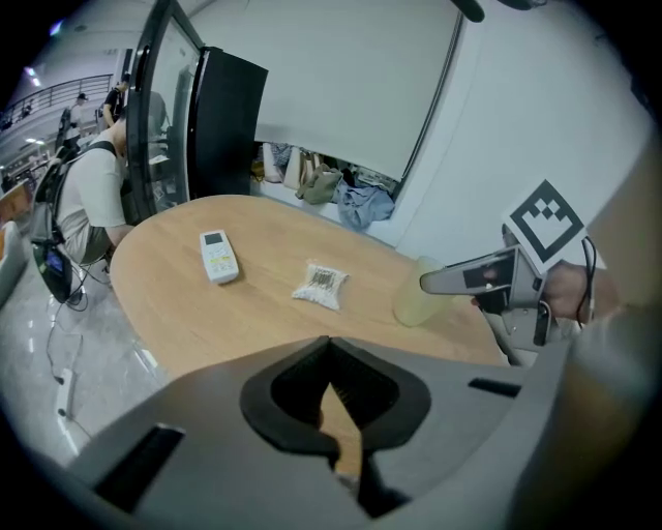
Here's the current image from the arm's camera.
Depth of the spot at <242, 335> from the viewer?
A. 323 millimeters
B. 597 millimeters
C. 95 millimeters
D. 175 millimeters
D. 175 millimeters
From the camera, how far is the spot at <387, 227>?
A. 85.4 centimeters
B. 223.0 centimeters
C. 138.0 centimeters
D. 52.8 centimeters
A. 85.4 centimeters
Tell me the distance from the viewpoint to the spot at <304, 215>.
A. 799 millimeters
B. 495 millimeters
B. 495 millimeters
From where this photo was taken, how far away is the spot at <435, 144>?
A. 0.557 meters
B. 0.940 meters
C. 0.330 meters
A. 0.557 meters
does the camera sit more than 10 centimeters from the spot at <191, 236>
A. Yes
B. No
A. Yes
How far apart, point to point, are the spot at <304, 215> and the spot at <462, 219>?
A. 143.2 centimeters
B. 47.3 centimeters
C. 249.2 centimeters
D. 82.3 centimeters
D. 82.3 centimeters
